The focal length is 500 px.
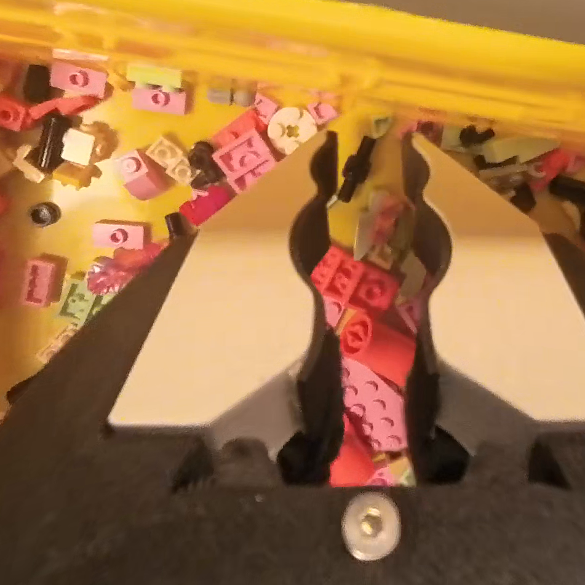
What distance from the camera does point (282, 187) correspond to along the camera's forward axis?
0.352ft

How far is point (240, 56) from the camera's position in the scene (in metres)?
0.088

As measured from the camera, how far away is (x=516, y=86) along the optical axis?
0.229 ft

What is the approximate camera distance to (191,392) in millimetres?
75

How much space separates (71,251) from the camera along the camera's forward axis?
18.2cm

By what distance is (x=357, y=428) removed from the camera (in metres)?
0.197

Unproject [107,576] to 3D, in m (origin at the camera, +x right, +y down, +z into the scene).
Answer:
(-0.016, 0.025, 0.057)

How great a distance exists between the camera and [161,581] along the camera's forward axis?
56 mm

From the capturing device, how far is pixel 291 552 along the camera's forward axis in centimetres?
5.5

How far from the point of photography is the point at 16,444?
0.073m
